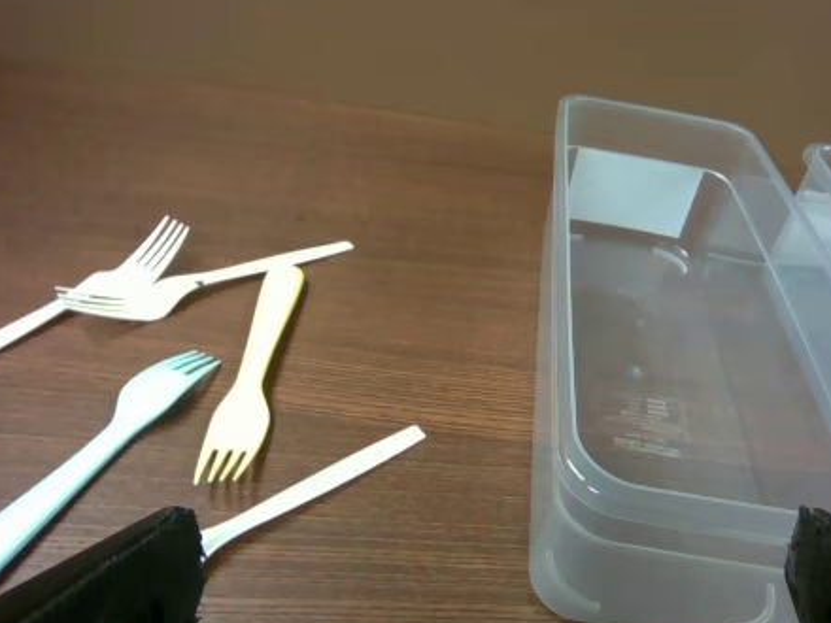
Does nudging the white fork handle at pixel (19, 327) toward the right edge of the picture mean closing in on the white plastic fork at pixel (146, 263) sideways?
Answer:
yes
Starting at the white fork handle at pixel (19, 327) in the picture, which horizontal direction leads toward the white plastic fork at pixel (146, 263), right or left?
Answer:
right
